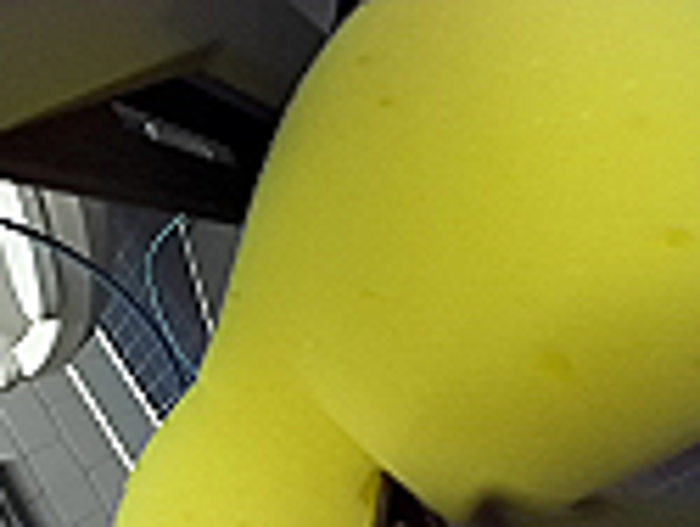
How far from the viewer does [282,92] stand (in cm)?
16.7

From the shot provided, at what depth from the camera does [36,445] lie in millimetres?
913

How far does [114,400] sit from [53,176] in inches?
41.92

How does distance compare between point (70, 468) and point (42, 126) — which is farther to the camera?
point (70, 468)

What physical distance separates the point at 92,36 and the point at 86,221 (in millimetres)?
453

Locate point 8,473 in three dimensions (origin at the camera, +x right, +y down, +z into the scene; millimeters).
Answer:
(-619, 381, 864)

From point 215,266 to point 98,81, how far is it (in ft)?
1.354

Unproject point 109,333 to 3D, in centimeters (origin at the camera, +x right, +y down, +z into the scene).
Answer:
(-55.3, 16.1, 110.7)

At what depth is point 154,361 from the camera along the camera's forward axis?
1.005 meters

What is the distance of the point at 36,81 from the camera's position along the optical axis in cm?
10.1

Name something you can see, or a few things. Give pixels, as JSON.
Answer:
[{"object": "sponge", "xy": [512, 255]}]

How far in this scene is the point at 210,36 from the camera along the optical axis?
0.133 metres

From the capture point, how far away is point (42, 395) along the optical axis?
97.8 centimetres

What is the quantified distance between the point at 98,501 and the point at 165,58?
101.2 centimetres

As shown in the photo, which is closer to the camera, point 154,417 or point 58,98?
point 58,98

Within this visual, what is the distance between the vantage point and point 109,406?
102.1 cm

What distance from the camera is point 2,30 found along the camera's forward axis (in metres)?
0.090

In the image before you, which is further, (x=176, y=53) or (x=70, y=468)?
(x=70, y=468)
